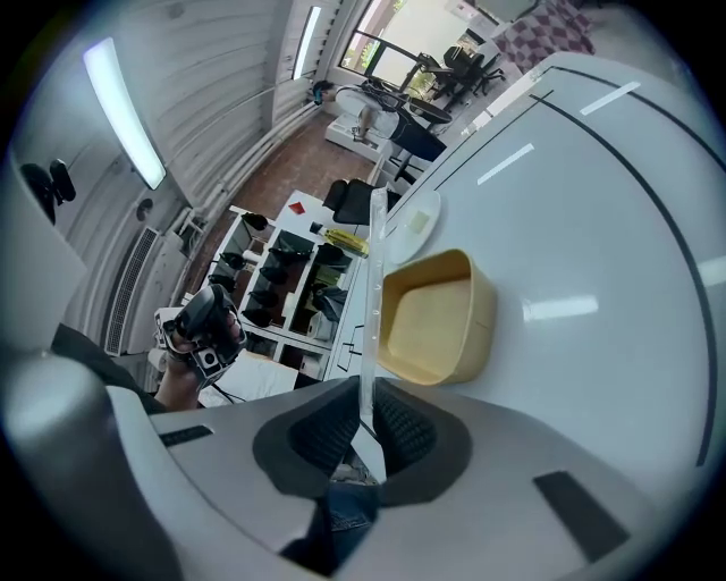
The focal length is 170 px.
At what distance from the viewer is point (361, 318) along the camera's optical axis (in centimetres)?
46.3

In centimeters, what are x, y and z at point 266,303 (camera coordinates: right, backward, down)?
(-89.4, -145.8, 10.2)

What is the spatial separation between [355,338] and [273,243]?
1.558 metres

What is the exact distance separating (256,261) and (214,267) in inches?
16.33

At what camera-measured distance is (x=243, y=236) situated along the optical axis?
5.644ft

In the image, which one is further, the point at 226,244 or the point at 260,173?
the point at 260,173

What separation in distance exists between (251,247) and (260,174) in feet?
4.726

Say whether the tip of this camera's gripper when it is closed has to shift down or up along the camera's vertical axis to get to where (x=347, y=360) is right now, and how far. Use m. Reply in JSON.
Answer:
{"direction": "down", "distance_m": 0.131}

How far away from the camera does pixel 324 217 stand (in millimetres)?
1901

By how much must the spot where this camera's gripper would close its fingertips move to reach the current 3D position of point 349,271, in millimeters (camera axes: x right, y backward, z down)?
(-143, -1801, -284)

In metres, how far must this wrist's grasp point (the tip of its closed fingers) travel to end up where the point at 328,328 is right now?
1.591

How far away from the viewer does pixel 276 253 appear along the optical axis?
1.535 m

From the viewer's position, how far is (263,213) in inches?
87.61

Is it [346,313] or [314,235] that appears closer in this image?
[346,313]

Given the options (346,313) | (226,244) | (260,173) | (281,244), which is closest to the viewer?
(346,313)

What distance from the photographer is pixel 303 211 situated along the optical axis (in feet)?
5.917

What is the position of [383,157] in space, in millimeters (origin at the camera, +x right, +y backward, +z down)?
(366, -2579, -2397)

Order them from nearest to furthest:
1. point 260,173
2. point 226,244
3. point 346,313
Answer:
1. point 346,313
2. point 226,244
3. point 260,173

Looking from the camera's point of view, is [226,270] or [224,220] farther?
[224,220]

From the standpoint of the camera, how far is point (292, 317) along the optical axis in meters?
1.575

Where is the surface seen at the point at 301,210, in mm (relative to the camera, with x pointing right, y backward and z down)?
(-709, -1796, -936)

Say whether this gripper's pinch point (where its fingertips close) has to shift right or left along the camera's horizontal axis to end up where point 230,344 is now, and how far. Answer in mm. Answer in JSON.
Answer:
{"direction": "left", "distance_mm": 210}

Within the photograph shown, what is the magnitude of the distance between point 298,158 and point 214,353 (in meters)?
3.672

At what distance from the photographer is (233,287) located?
54.35 inches

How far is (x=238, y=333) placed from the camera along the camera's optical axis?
0.246 meters

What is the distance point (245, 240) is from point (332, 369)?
6.850ft

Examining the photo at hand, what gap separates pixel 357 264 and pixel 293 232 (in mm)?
1344
